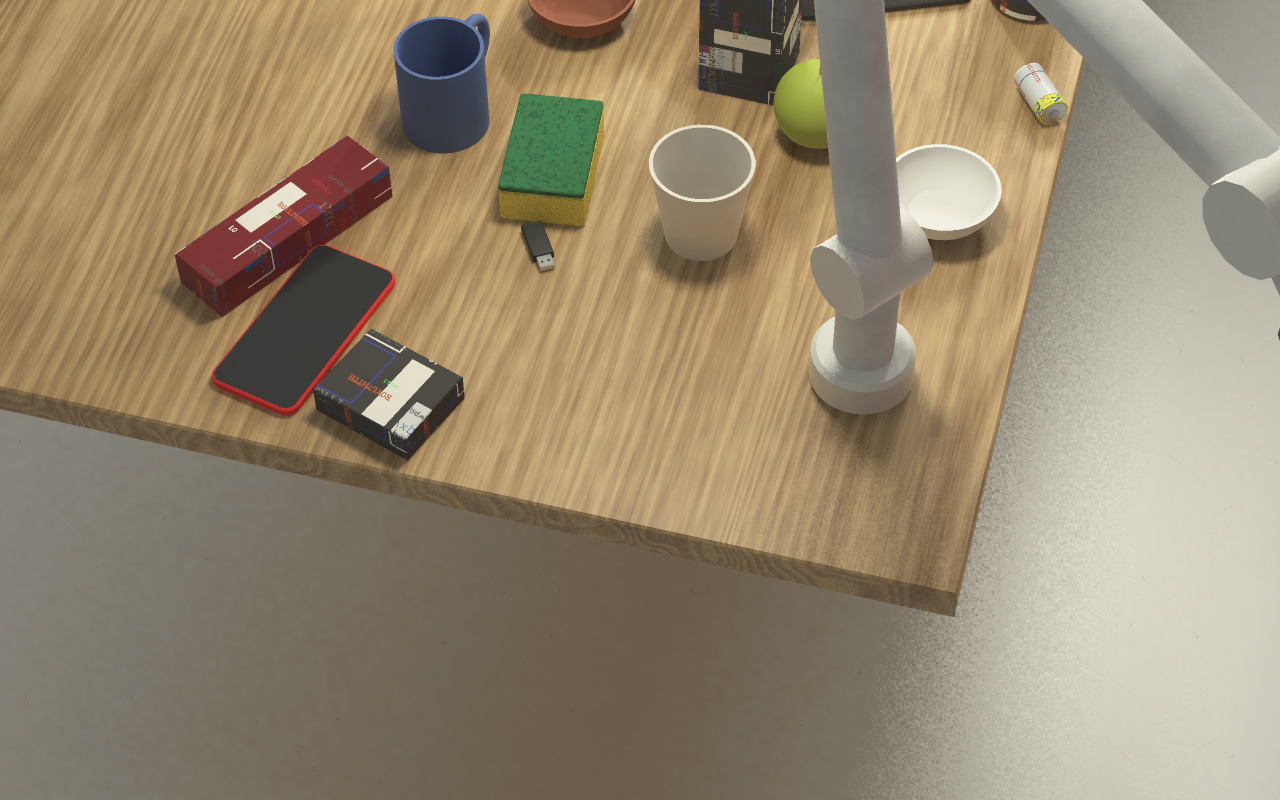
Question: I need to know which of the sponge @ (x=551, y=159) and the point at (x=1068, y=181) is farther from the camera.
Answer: Looking at the sponge @ (x=551, y=159) and the point at (x=1068, y=181), the one further back is the point at (x=1068, y=181).

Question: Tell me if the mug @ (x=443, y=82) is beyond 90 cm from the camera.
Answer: yep

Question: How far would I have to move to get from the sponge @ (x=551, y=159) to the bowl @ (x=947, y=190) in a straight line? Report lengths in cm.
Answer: A string stretched from the sponge @ (x=551, y=159) to the bowl @ (x=947, y=190) would measure 32 cm.

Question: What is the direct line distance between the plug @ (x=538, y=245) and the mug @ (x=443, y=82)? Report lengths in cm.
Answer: Measured in 3D, the distance from the plug @ (x=538, y=245) to the mug @ (x=443, y=82) is 15 cm.

